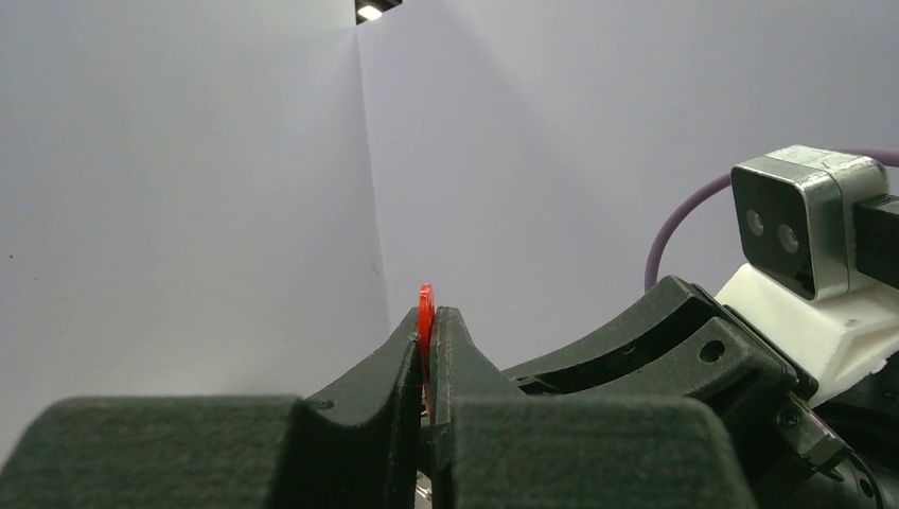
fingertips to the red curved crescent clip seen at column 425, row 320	2.2 centimeters.
